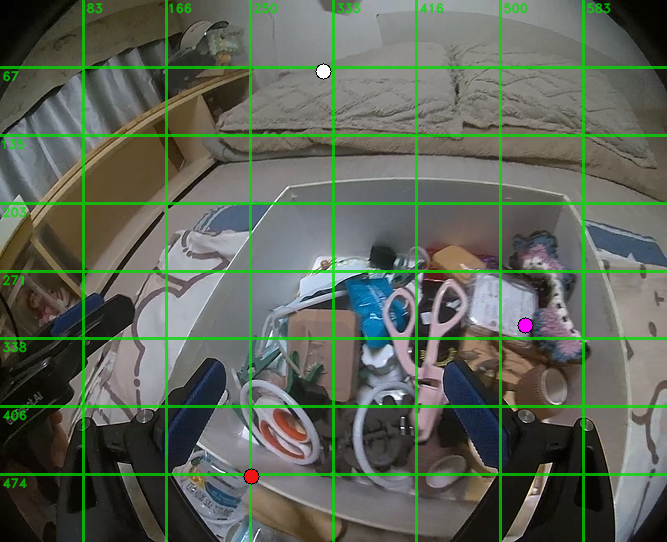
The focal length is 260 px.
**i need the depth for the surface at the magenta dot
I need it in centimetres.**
17.4

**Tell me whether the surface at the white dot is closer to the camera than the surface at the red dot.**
no

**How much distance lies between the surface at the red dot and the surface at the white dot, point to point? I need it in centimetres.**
93.6

